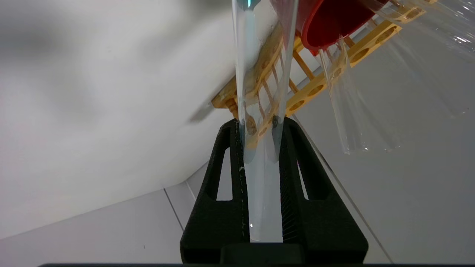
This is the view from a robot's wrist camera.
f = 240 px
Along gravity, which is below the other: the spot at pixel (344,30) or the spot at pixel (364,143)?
The spot at pixel (344,30).
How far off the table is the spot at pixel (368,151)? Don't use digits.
One hundred ninety-two millimetres.
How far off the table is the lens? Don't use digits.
One hundred sixty-two millimetres.
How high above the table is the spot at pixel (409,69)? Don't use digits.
One hundred ten millimetres.
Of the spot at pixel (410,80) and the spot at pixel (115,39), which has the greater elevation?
The spot at pixel (410,80).
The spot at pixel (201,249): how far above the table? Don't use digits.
One hundred sixty-seven millimetres.
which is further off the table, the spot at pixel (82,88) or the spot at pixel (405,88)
The spot at pixel (405,88).
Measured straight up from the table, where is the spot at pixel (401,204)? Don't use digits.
Two hundred ninety-nine millimetres.
